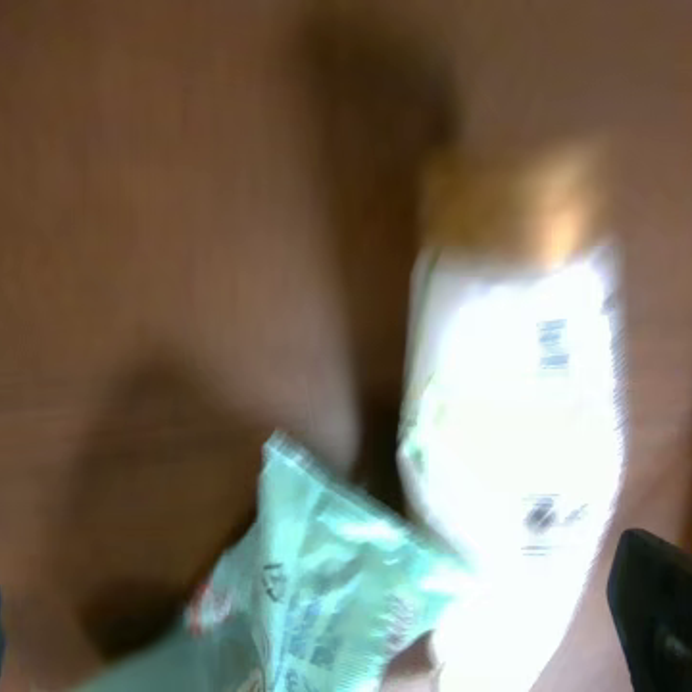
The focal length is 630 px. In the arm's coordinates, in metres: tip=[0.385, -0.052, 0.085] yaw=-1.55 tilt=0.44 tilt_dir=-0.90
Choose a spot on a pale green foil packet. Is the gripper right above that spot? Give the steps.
Pale green foil packet: pixel (333, 585)
Spot straight below the gripper: (186, 400)
Error right in the picture ~ 0.029 m
Error up in the picture ~ -0.041 m
Picture right, in the arm's axes = (cos(yaw), sin(yaw)) = (cos(-1.55), sin(-1.55)) = (0.021, -1.000)
Picture up, in the arm's axes = (-sin(yaw), cos(yaw)) = (1.000, 0.021)
Move = error right * picture right + error up * picture up = 0.029 * (0.021, -1.000) + (-0.041) * (1.000, 0.021) = (-0.040, -0.030) m
Goal = tip + move = (0.385, -0.052) + (-0.040, -0.030) = (0.345, -0.082) m
Length of the move = sqrt((-0.040)**2 + (-0.030)**2) = 0.050 m
Lined up (within 0.02 m)? 0.050 >= 0.02, so no
